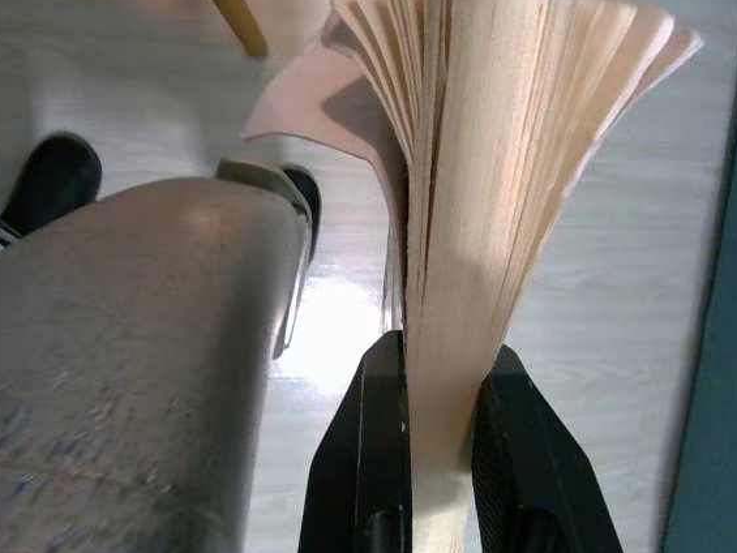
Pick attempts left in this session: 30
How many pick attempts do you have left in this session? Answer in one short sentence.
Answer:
I have 30 pick attempts left.
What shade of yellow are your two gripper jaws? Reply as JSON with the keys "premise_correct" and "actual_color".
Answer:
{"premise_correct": false, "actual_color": "black"}
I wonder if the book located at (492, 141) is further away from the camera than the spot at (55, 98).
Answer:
Nope
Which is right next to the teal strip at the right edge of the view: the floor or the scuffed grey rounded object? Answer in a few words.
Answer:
The floor
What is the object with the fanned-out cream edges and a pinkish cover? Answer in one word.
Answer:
Book
